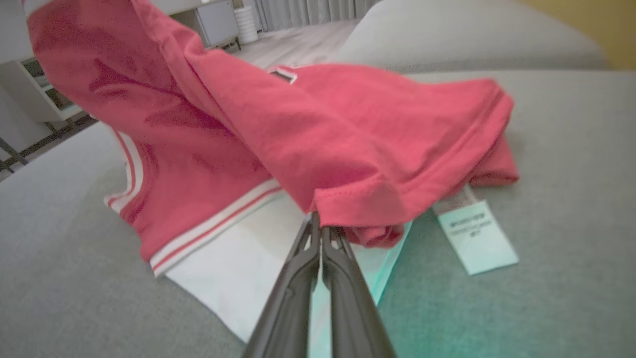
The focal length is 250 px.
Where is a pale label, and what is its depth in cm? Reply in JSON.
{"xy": [477, 233], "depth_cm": 12.6}
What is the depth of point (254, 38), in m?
2.961
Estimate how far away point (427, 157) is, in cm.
13.9
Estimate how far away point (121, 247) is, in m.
0.174
